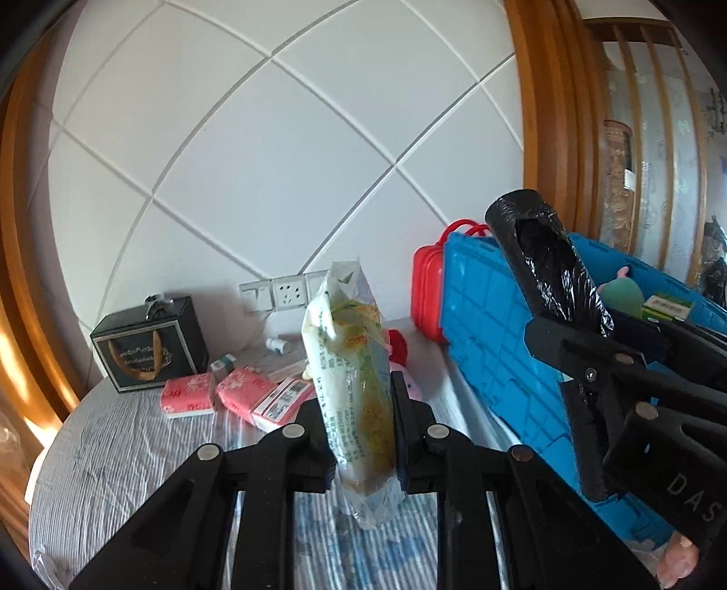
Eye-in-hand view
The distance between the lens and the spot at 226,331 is 58.9 cm.
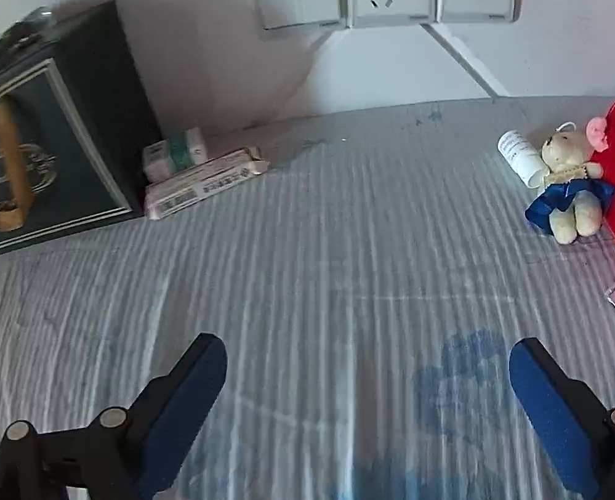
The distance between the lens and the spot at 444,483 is 13.3 cm.
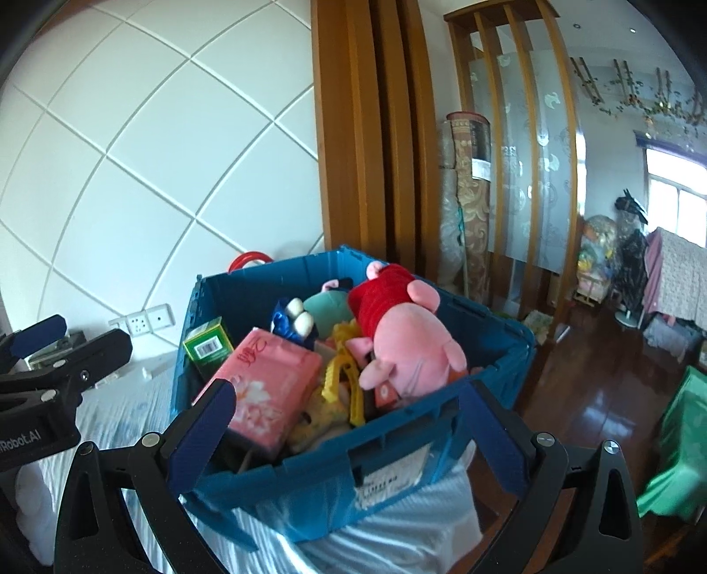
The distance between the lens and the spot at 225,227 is 75.8 cm.
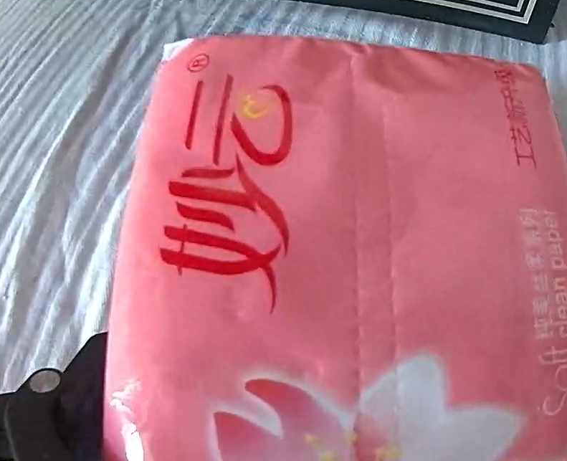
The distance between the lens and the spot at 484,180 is 7.9 cm.
